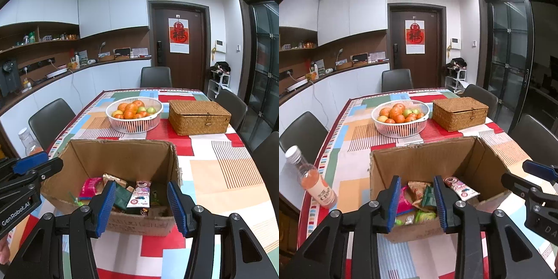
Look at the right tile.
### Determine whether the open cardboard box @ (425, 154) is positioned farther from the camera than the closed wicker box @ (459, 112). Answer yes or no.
no

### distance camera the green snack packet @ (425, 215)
Around 245 millimeters.

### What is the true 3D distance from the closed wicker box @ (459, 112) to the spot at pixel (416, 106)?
231 millimeters or so.

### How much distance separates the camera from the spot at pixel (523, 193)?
It's roughly 82 millimeters from the lens.

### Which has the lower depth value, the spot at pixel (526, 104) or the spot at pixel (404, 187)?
Looks like the spot at pixel (404, 187).

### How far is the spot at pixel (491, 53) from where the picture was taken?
Approximately 1311 millimeters.

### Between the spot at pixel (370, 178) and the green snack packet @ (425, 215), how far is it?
Around 146 millimeters.

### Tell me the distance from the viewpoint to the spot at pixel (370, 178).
Maybe 188 millimeters.

